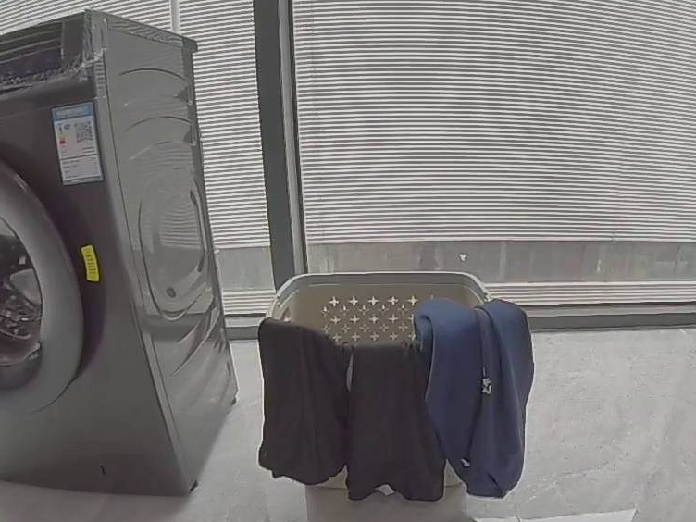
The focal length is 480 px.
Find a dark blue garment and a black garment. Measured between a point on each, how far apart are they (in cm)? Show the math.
Dark blue garment: at (478, 350), depth ~ 71.3 cm
Black garment: at (391, 444), depth ~ 77.1 cm
Difference across the image ~ 20.3 cm
Depth difference = 77.1 - 71.3 = 5.8 cm
Straight-line distance = sqrt(difference across the image**2 + depth difference**2) = sqrt(20.3**2 + 5.8**2) = 21.1 cm
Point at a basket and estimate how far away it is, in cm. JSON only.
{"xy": [342, 305], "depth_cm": 97.8}
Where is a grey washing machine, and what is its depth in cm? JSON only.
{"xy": [28, 172], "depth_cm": 57.4}
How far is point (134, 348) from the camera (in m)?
0.706
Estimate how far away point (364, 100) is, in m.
1.284
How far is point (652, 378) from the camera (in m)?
1.240
